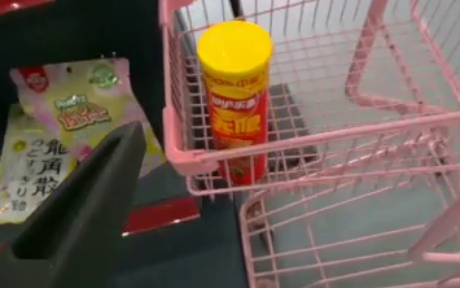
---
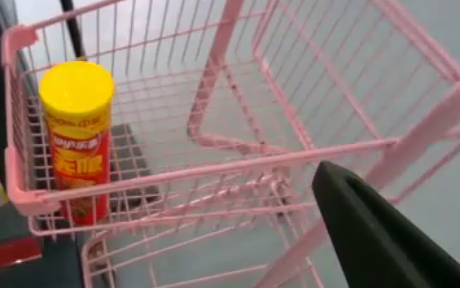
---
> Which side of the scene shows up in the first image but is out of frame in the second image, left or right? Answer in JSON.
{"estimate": "left"}
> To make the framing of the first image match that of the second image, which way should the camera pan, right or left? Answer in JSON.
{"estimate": "right"}
